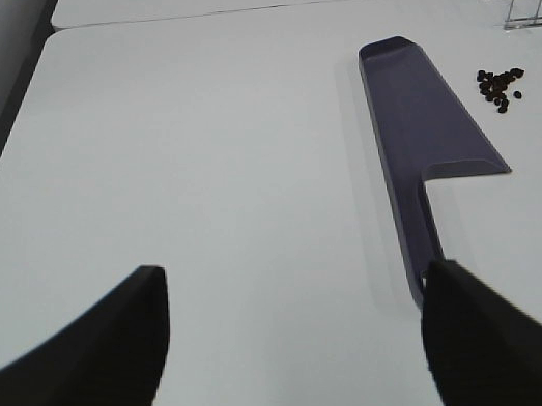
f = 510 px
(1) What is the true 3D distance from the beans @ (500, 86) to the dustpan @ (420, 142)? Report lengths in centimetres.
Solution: 13.2 centimeters
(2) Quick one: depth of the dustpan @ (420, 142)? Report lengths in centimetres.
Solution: 50.0 centimeters
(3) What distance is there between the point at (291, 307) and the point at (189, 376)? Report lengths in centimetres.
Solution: 8.9 centimeters
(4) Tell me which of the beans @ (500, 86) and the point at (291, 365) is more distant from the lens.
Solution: the beans @ (500, 86)
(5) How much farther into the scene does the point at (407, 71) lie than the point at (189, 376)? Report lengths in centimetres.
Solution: 18.8 centimeters
